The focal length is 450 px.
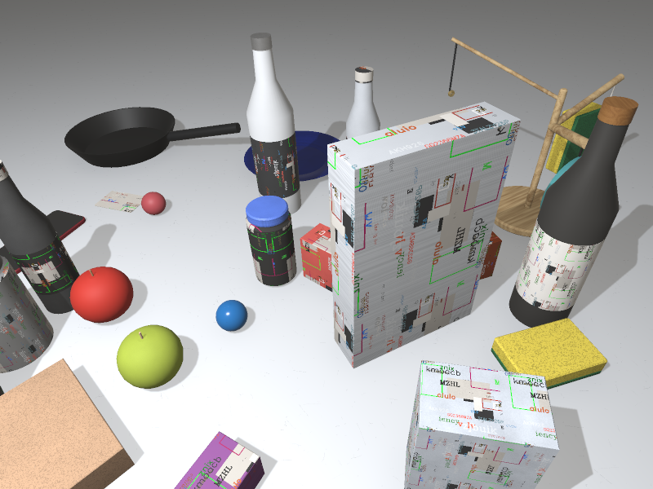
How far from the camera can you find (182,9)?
2.075 meters

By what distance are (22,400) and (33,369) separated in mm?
88

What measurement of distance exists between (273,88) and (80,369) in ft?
1.567

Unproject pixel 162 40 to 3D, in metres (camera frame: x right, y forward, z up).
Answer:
(-0.625, 1.704, 0.777)

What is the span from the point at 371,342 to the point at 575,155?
514mm

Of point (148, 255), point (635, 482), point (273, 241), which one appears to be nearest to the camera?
point (635, 482)

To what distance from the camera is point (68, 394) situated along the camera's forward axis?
0.508 metres

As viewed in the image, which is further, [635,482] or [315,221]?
[315,221]

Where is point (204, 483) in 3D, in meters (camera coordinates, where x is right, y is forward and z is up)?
(-0.116, 0.427, -0.228)

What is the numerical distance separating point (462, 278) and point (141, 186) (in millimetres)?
671

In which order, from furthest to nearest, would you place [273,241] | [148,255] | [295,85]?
[295,85]
[148,255]
[273,241]

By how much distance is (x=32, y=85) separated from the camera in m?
1.384

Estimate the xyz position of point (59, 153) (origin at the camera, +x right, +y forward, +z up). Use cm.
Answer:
(-61.5, 103.5, 21.0)

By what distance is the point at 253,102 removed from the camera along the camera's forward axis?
698mm

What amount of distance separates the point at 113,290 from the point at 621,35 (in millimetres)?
1799

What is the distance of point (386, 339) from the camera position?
0.561 meters

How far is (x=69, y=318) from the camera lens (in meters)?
0.648

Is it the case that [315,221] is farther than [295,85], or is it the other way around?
[295,85]

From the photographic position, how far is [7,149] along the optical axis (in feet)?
3.476

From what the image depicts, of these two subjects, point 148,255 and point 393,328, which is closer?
point 393,328

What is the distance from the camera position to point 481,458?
35.0cm

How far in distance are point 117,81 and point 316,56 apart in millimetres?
634

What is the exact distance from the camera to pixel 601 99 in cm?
116.0
